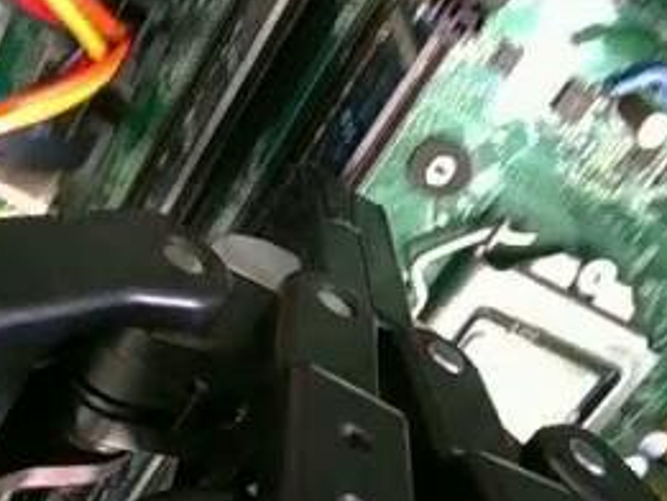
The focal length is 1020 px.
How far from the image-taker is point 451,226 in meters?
0.196

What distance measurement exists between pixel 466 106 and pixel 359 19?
1.04 inches

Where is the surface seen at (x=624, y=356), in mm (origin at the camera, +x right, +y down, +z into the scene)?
(58, 22, 208)

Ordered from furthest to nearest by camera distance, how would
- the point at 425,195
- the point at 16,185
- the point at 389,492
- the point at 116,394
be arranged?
the point at 425,195, the point at 16,185, the point at 116,394, the point at 389,492

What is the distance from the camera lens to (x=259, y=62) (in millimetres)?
170

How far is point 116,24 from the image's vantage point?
0.145 m

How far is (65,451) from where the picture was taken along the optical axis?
0.358 ft

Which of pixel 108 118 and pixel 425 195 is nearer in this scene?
pixel 108 118

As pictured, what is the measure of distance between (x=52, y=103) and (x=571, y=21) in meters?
0.090

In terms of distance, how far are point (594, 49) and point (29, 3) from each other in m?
0.098

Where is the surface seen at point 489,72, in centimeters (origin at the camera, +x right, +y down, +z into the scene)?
(2.7, -3.1, 18.2)

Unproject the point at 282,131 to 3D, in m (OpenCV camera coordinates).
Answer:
(-0.009, -0.021, 0.181)

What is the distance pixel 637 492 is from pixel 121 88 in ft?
0.338

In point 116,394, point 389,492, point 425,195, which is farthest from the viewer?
point 425,195

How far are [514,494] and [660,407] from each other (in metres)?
0.131

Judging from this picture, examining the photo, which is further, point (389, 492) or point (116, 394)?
point (116, 394)

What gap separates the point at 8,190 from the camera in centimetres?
16.3

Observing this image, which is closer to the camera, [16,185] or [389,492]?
[389,492]

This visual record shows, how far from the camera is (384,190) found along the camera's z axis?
0.191 m

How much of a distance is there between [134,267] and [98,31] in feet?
0.154

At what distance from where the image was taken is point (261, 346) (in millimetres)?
117

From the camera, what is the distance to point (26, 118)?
0.139 meters

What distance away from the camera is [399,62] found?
0.533ft
